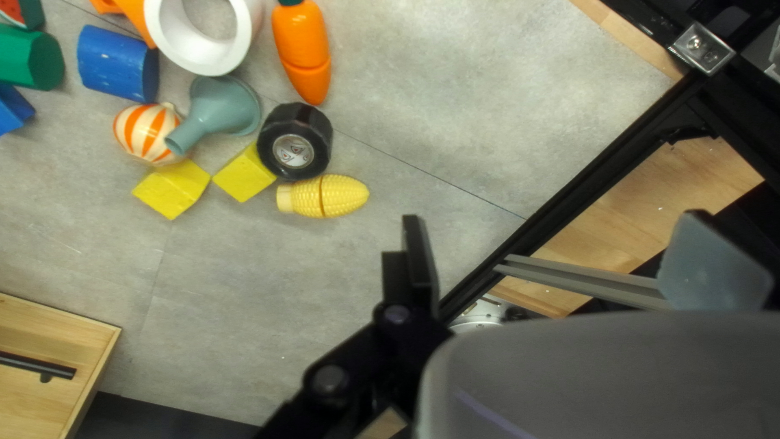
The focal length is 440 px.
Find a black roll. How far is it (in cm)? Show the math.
Position in the image: (295, 140)
Edge pixels: (260, 131), (330, 150)
Apparent size = √((330 - 260)² + (150 - 131)²) = 73 px
Real size ≈ 5.3 cm
Distance = focal length · real size / apparent size = 440 · 5.3 / 73 = 31.9 cm
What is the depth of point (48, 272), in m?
0.488
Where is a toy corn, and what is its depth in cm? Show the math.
Position in the image: (323, 196)
Edge pixels: (276, 195), (369, 195)
Apparent size = 369 - 276 = 93 px
Real size ≈ 7.9 cm
Distance = focal length · real size / apparent size = 440 · 7.9 / 93 = 37.4 cm
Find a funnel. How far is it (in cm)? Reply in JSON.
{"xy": [217, 109], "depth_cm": 32.0}
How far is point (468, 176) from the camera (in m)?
0.384
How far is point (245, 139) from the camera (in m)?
0.361
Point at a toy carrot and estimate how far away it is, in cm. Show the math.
Position in the image: (304, 52)
Edge pixels: (279, 57), (329, 47)
Apparent size = √((329 - 279)² + (57 - 47)²) = 51 px
Real size ≈ 3.3 cm
Distance = focal length · real size / apparent size = 440 · 3.3 / 51 = 28.5 cm
